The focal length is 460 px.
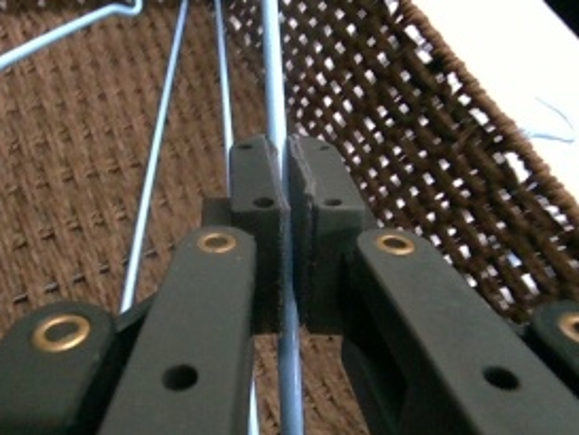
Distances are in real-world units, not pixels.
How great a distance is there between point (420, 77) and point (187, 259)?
18.3 centimetres

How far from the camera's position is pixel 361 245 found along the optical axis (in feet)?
0.266

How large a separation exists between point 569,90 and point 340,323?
581mm

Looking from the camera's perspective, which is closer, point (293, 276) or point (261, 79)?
point (293, 276)

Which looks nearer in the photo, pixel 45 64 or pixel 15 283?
pixel 15 283

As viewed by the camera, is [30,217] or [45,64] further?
[45,64]

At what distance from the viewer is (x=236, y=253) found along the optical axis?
7.7cm

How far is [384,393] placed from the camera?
0.076m

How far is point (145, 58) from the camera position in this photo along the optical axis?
0.286m

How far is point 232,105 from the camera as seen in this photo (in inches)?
11.75

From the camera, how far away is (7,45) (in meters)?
0.245

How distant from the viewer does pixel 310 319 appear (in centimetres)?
9.3

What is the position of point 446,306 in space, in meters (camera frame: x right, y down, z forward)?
(0.022, 0.013, 0.067)

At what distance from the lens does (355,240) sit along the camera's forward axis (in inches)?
3.49

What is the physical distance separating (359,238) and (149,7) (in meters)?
0.292

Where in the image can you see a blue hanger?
(276, 60)

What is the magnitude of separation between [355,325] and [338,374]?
16.0cm

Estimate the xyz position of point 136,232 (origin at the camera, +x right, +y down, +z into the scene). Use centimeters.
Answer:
(-7.6, 0.7, 22.5)
